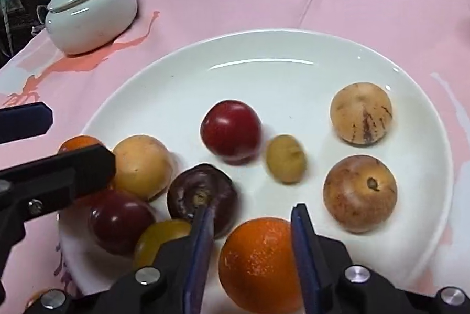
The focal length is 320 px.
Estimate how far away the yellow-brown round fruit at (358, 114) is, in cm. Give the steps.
Actual size ≈ 4.1 cm
Edges: (330, 119), (392, 110)
Size in pixels = √((392 - 330)² + (119 - 110)²) = 63 px
Depth = focal length × actual size / size in pixels = 320 × 4.1 / 63 = 20.8 cm
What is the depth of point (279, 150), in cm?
19.3
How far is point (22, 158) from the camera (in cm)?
26.9
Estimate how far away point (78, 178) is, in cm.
10.9
